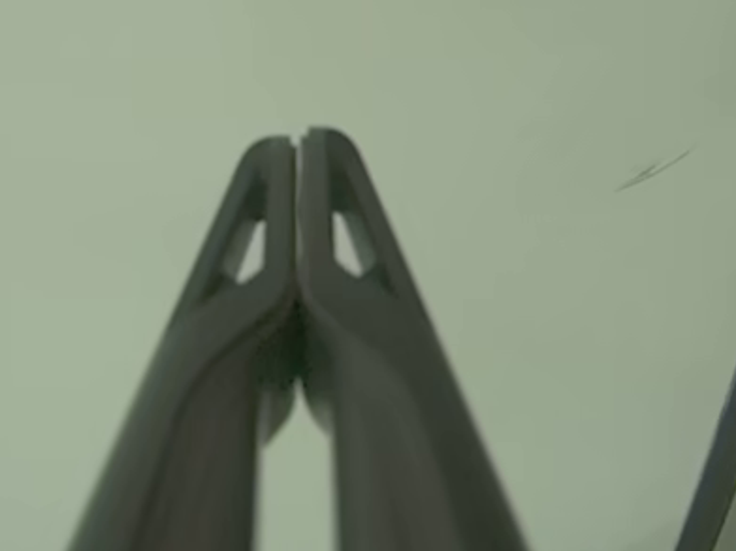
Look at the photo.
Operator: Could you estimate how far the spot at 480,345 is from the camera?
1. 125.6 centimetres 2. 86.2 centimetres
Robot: 2
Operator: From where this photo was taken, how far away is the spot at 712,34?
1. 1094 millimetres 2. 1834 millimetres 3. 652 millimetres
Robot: 3
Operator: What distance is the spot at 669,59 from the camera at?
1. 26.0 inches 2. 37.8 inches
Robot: 1
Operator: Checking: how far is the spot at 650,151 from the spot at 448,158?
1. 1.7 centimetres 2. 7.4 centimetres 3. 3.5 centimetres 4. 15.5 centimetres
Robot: 4
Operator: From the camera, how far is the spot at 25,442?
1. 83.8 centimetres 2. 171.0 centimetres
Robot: 1
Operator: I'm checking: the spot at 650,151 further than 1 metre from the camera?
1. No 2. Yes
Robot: 1
